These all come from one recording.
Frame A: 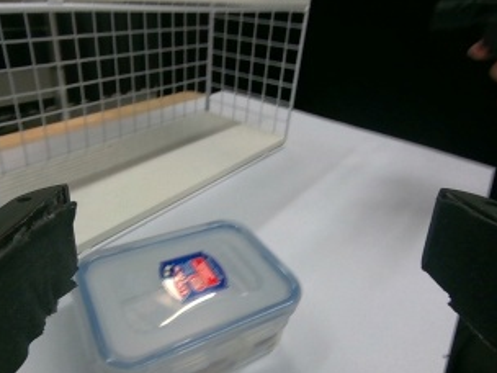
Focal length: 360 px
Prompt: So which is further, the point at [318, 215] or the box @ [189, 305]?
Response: The point at [318, 215].

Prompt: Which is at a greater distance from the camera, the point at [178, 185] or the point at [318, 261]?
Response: The point at [178, 185].

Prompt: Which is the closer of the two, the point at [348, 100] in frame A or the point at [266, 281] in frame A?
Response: The point at [266, 281] in frame A.

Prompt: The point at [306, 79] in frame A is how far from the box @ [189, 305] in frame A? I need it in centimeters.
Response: 69.8 centimetres.

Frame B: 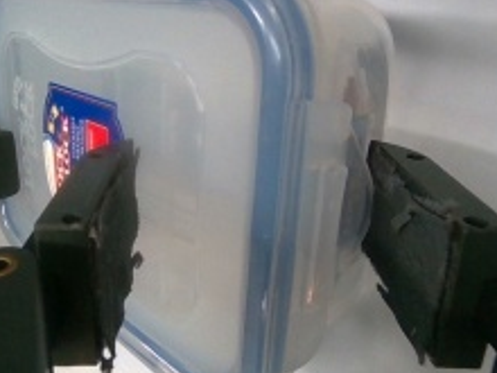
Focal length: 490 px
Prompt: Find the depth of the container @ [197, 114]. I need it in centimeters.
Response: 8.2 centimetres.

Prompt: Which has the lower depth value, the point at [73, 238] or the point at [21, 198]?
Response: The point at [73, 238].

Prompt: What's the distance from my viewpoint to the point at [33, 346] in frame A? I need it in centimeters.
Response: 21.1 centimetres.

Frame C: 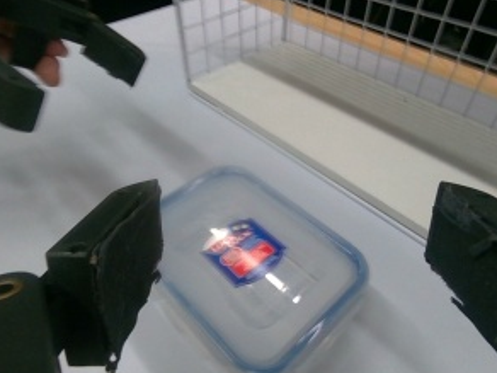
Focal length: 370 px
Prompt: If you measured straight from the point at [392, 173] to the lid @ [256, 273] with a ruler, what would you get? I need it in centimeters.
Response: 16.5 centimetres.

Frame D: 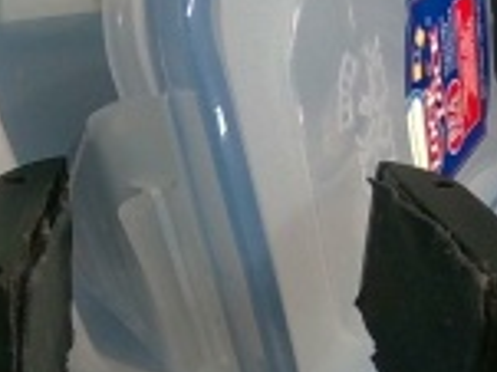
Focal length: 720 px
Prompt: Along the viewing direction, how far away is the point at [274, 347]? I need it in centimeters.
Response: 9.0 centimetres.

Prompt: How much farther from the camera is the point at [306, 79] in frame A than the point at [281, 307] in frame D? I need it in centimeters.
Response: 71.0 centimetres.

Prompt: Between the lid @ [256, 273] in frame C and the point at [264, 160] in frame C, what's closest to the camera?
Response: The lid @ [256, 273] in frame C.

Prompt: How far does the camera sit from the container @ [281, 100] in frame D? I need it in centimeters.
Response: 9.1 centimetres.

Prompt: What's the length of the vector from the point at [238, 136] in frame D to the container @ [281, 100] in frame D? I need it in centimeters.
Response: 1.0 centimetres.

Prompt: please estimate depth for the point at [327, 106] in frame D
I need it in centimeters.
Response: 9.9 centimetres.

